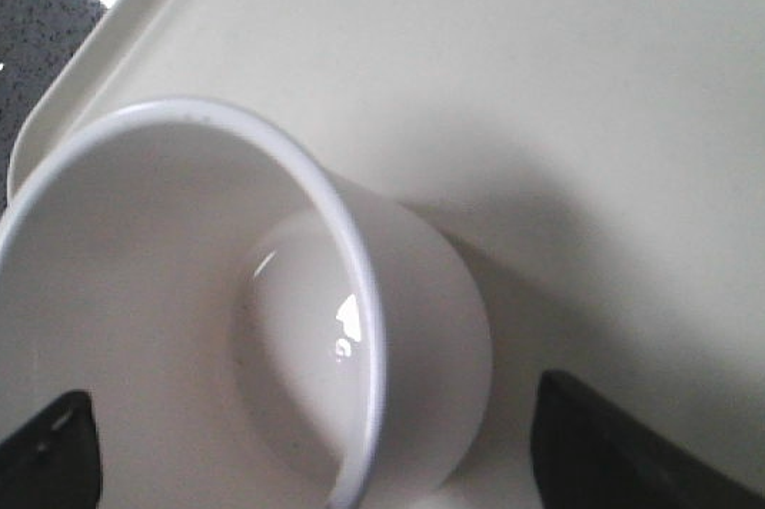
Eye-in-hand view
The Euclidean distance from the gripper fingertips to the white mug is ten centimetres.
